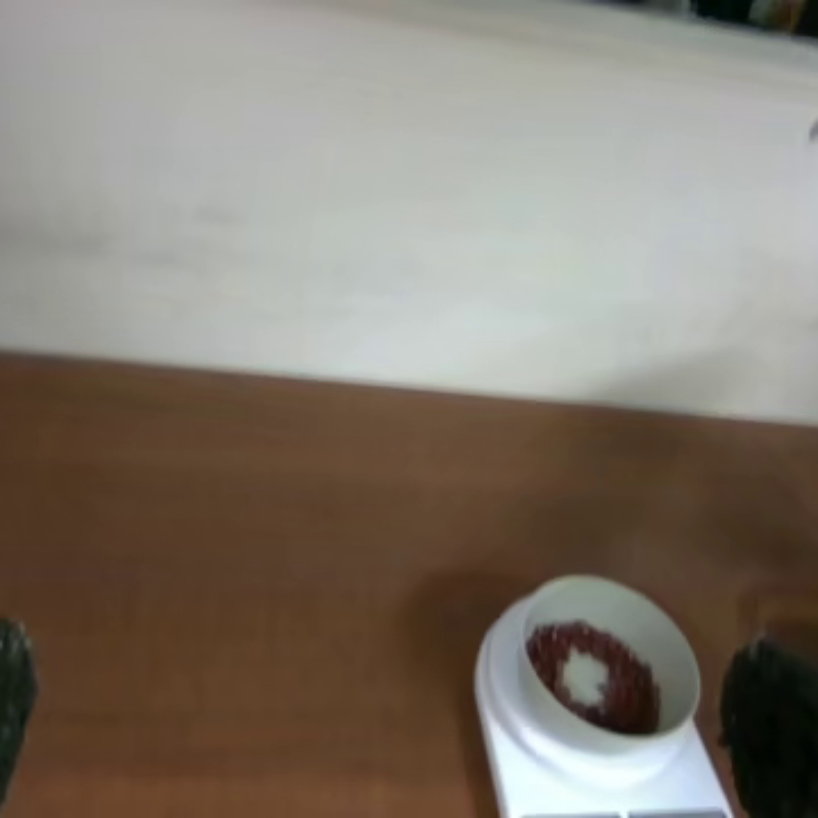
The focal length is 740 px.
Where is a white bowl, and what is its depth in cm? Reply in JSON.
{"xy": [596, 601], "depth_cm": 53.0}
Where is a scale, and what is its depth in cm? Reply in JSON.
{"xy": [555, 782], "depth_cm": 46.2}
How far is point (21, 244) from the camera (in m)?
0.670
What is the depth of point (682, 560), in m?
0.665
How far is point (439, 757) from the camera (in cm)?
48.5
